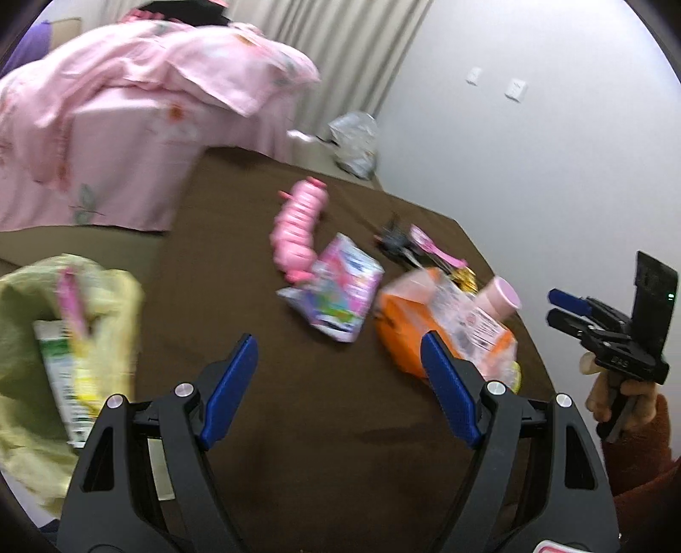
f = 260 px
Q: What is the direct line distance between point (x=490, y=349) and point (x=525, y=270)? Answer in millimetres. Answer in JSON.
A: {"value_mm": 578}
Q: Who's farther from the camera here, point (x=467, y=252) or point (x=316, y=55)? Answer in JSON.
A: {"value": "point (x=316, y=55)"}
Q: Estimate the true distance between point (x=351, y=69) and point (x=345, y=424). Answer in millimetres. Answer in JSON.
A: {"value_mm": 2219}
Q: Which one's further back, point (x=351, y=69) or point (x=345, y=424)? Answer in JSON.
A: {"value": "point (x=351, y=69)"}
